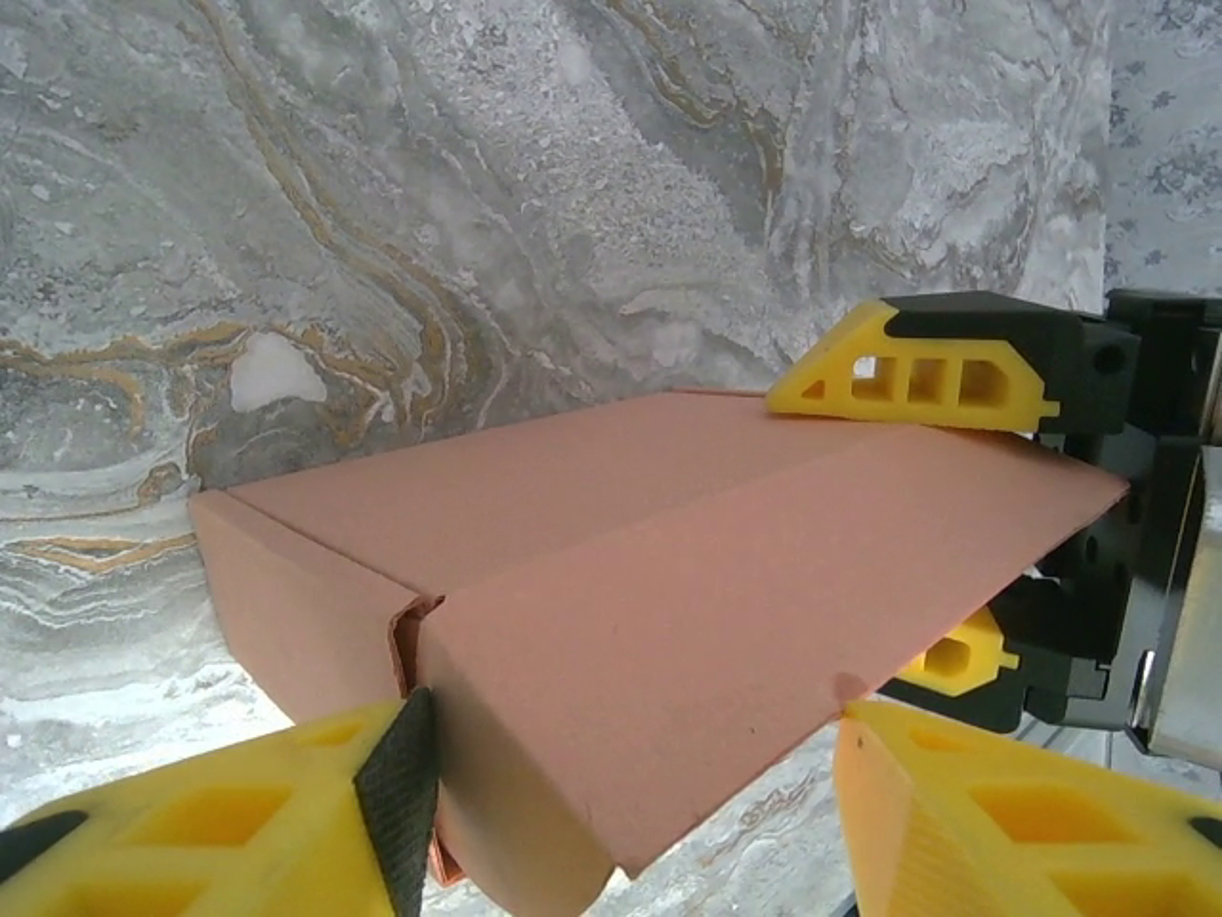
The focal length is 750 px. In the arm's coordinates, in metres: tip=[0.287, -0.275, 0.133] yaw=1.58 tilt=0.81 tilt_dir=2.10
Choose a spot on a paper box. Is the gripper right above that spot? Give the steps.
Paper box: at (673, 574)
Spot straight below the gripper: (630, 741)
Gap right in the picture ≈ 0.015 m
Gap up in the picture ≈ 0.017 m
Picture right, in the arm's axes = (cos(yaw), sin(yaw)) = (cos(1.58), sin(1.58)) = (-0.009, 1.000)
Picture up, in the arm's axes = (-sin(yaw), cos(yaw)) = (-1.000, -0.009)
Move = gap right × picture right + gap up × picture up = 0.015 × (-0.009, 1.000) + 0.017 × (-1.000, -0.009) = (-0.017, 0.015) m
New position = tip + move = (0.287, -0.275) + (-0.017, 0.015) = (0.270, -0.260) m
Distance to move = √((-0.017)² + 0.015²) = 0.023 m
Lined up (within 0.02 m)? 0.023 ≥ 0.02, so no
